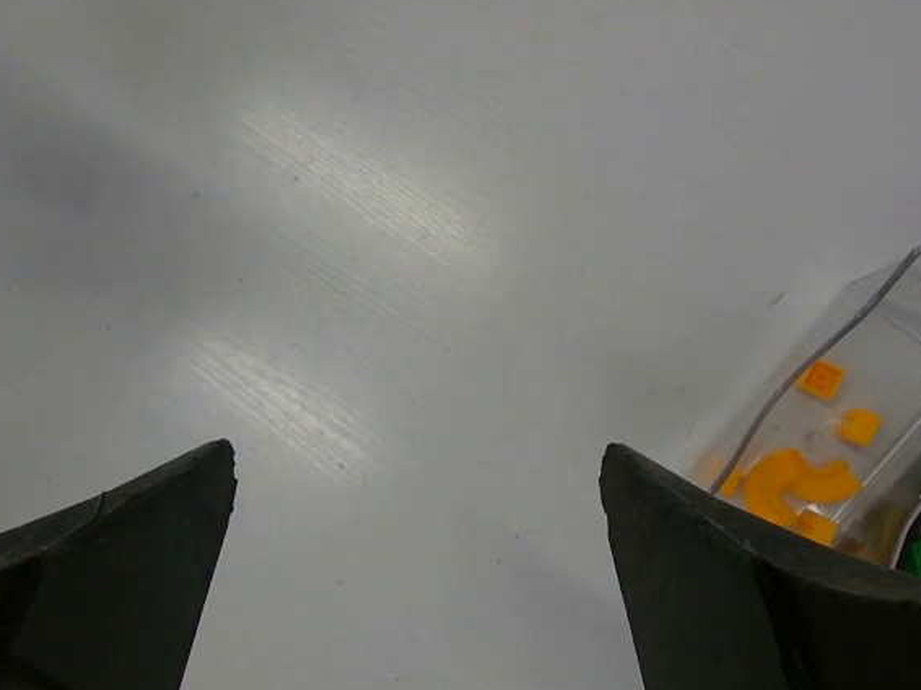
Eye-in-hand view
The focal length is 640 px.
Work out how far left or right the end bin at 864,419 is from the claw. Answer in mm. Right: 218 mm
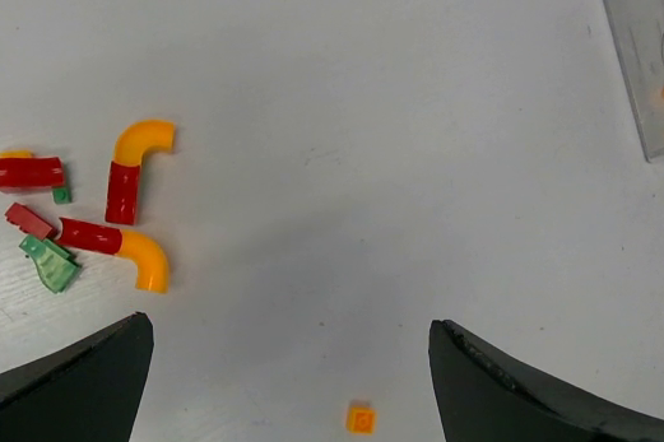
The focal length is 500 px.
Work out how far left or right the leftover bricks at 93,237 is from the claw. Answer in mm. Left: 117 mm
